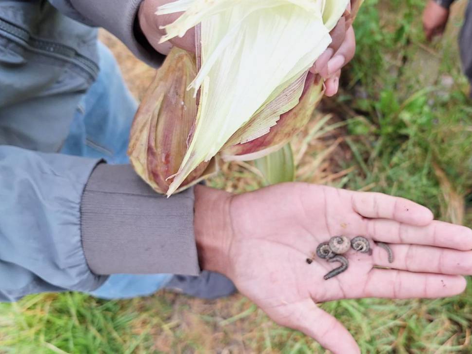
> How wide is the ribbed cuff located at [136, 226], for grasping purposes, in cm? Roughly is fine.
Around 8 cm, I'd say.
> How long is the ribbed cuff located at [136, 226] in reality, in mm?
Roughly 110 mm at its longest.
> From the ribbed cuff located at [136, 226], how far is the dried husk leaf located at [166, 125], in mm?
Around 96 mm, point to point.
